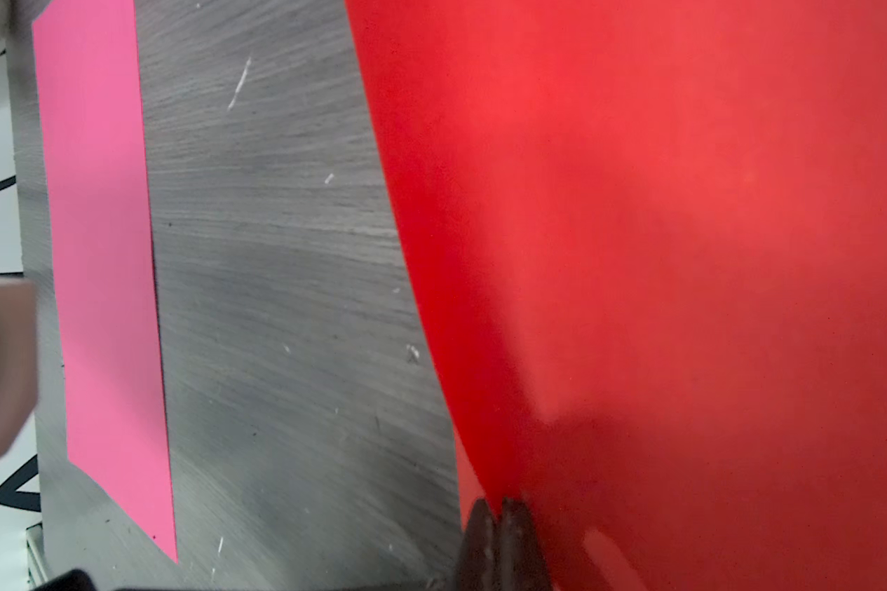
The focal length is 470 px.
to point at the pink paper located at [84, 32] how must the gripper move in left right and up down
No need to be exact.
Left by 9 inches / up by 3 inches.

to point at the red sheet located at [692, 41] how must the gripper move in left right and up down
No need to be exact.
Right by 1 inch / up by 3 inches.

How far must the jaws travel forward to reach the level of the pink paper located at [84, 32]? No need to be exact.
9 inches.

